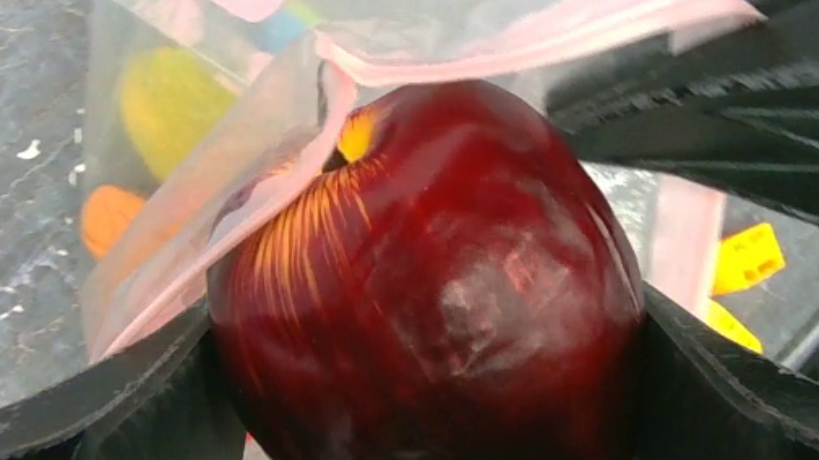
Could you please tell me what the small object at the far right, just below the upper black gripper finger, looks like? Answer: It is a bright yellow piece that looks like plastic.
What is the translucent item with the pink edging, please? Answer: A clear plastic bag or pouch
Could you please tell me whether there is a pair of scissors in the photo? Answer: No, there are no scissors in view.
